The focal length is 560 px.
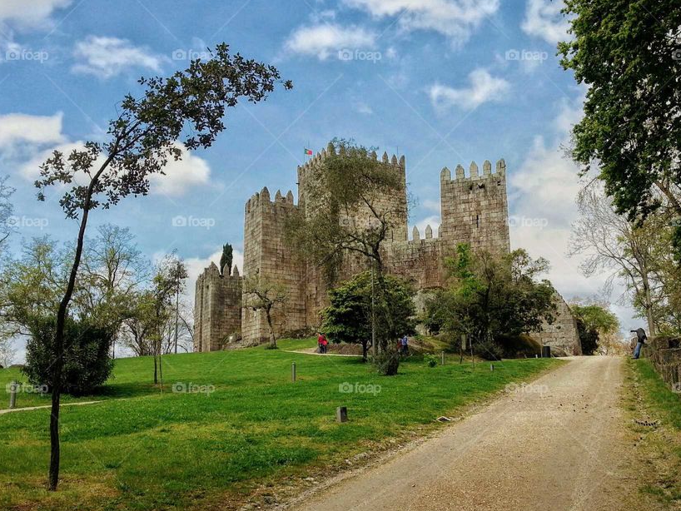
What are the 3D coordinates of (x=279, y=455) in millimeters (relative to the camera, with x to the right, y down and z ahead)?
(-1028, 3364, 9239)

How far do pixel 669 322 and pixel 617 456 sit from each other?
3602 centimetres

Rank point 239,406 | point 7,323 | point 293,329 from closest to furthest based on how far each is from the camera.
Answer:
1. point 239,406
2. point 7,323
3. point 293,329

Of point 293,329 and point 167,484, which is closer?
point 167,484

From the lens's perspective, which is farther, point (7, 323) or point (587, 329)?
point (587, 329)

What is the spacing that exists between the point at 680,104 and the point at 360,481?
34.7 ft

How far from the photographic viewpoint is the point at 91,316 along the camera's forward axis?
21493 mm

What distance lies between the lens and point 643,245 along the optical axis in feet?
92.8

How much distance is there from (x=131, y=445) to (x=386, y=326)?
17566 millimetres

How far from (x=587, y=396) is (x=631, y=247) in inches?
674

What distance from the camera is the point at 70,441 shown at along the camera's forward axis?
1044cm

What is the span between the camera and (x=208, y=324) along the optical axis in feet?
172

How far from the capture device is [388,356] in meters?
20.8

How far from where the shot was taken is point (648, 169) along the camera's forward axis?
1167cm

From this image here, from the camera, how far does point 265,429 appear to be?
1116 centimetres

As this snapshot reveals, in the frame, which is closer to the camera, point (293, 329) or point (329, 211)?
point (329, 211)

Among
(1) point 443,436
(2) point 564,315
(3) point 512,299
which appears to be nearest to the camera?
(1) point 443,436

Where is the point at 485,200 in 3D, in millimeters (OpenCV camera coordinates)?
(11256, -4267, 43186)

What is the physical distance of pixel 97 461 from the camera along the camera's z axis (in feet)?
29.0

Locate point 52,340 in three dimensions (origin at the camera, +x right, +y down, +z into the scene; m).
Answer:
(-10.45, 3.11, 20.18)

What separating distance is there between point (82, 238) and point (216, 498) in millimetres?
4149

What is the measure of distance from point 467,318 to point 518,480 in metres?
24.4

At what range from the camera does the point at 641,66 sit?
1139 centimetres
